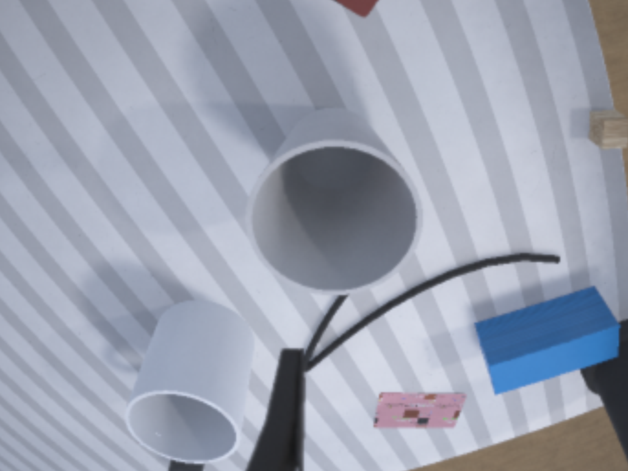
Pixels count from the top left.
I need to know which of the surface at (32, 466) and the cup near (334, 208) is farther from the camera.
surface at (32, 466)
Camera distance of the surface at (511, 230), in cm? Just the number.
34.1
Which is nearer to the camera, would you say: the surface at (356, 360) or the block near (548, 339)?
block near (548, 339)
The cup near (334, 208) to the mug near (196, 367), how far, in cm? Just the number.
14.2
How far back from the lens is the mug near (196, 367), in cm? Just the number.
32.0
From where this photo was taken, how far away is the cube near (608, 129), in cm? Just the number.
27.5
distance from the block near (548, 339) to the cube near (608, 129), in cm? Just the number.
16.4
